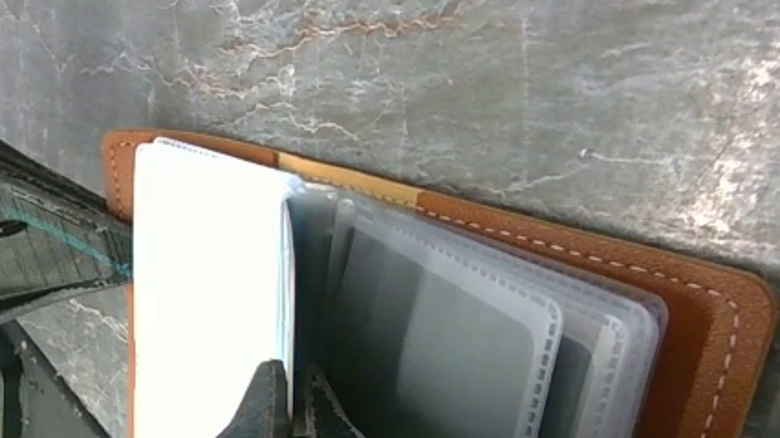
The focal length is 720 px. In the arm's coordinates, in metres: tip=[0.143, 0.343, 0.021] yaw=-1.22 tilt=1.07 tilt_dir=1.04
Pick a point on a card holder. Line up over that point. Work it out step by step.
Card holder: at (720, 306)
Spot straight below the gripper: (335, 370)
Error right in the image ≈ 0.077 m
Error up in the image ≈ 0.023 m
Image right, in the arm's axes = (cos(yaw), sin(yaw)) = (cos(-1.22), sin(-1.22)) = (0.344, -0.939)
Image up, in the arm's axes = (-sin(yaw), cos(yaw)) = (0.939, 0.344)
Move = error right × image right + error up × image up = 0.077 × (0.344, -0.939) + 0.023 × (0.939, 0.344) = (0.048, -0.064) m
New position = tip + move = (0.143, 0.343) + (0.048, -0.064) = (0.191, 0.279) m
Length of the move = √(0.048² + (-0.064)²) = 0.080 m
Already lined up (within 0.02 m)? 0.080 ≥ 0.02, so no
